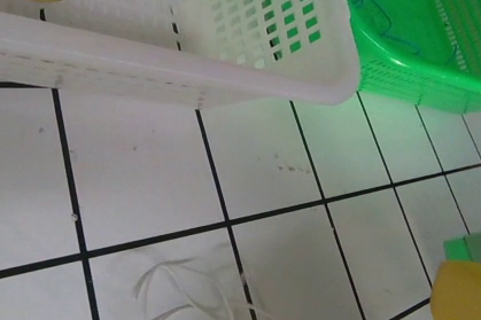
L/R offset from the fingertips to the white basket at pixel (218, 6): right 1.1 cm
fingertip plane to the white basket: 27.3 cm
